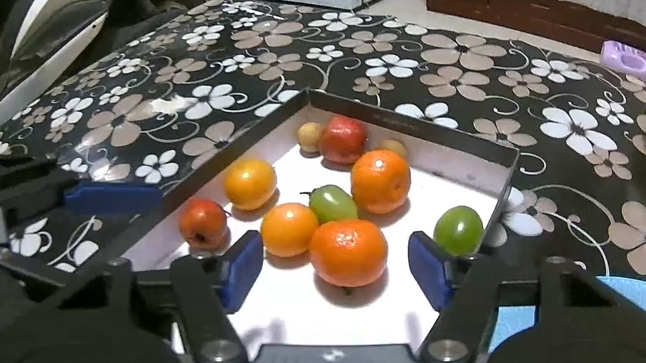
> Once the picture is given a quarter turn to the right, is the large orange fruit at 349,252 positioned higher or lower than the green fruit at 457,229?
Higher.
> From this camera angle, which side of the green fruit at 457,229 should you search to find the large orange fruit at 349,252: left or right?
Left.
